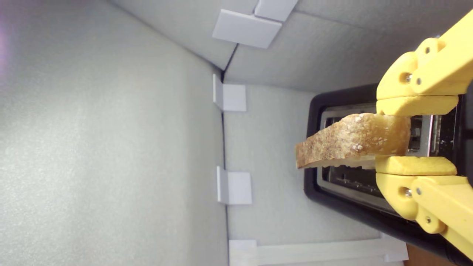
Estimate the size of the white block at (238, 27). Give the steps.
Real size ≈ 12.8 cm
Edges: (216, 23), (275, 35)
Size in the image = √((275 - 216)² + (35 - 23)²) = 60 px
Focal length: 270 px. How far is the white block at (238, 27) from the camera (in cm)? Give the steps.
Distance from the camera = focal length × real size / size in the image = 270 × 12.8 / 60 = 57.6 cm
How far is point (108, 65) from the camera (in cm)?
44.4
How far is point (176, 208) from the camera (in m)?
0.457
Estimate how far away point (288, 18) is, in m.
0.543
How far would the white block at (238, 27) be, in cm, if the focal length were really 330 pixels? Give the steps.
Distance from the camera = focal length × real size / size in the image = 330 × 12.8 / 60 = 70.4 cm
